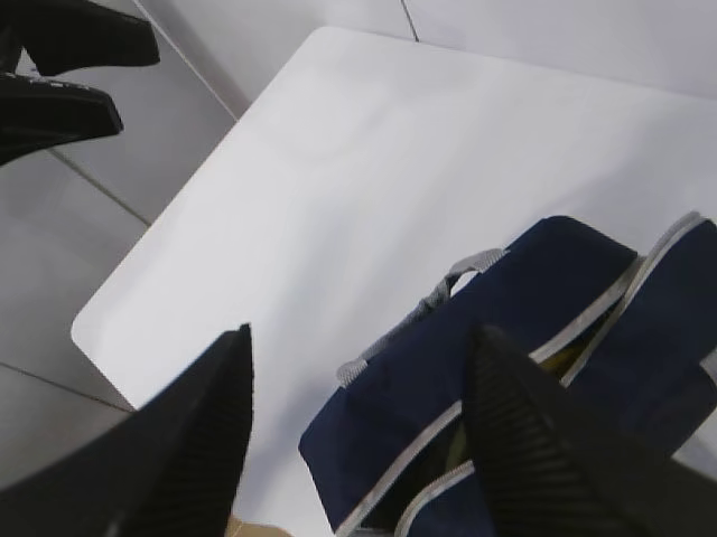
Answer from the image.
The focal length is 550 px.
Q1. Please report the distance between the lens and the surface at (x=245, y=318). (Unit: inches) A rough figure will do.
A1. 23 in

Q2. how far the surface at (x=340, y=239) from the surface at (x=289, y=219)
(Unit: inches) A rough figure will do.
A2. 3 in

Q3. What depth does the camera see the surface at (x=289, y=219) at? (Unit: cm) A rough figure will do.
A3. 61 cm

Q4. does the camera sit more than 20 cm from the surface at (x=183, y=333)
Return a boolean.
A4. true

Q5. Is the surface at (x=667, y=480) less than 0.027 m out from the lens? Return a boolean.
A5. false

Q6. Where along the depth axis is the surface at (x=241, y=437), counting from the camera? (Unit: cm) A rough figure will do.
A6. 11 cm

